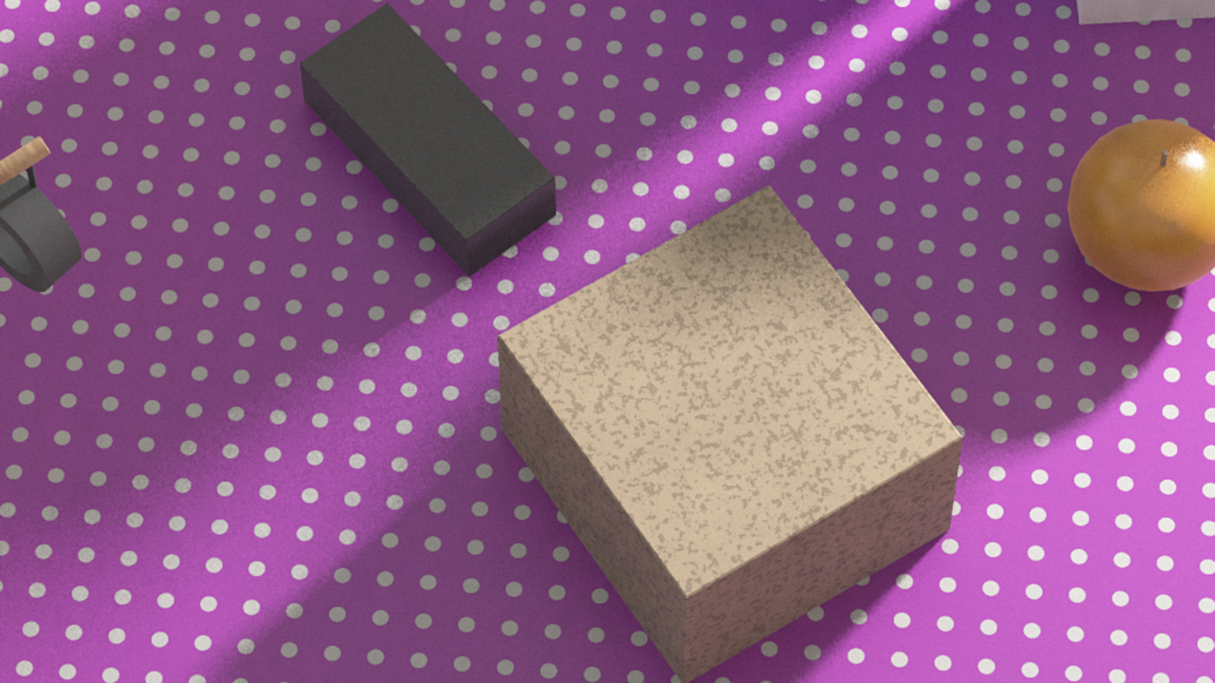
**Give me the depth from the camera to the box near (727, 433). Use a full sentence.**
From where the picture was taken, the box near (727, 433) is about 1.93m away.

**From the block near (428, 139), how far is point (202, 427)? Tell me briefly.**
Going straight from the block near (428, 139) to point (202, 427) covers 0.16m.

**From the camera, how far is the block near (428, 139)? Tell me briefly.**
The camera is separated from the block near (428, 139) by 2.06m.

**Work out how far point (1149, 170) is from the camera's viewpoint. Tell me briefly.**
Point (1149, 170) sits 2.01m from the camera.

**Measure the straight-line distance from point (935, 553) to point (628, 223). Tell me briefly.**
As the crow flies, point (935, 553) to point (628, 223) is 0.21m.

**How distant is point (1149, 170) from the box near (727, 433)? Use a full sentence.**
Point (1149, 170) lies at a distance from the box near (727, 433) of about 0.23m.

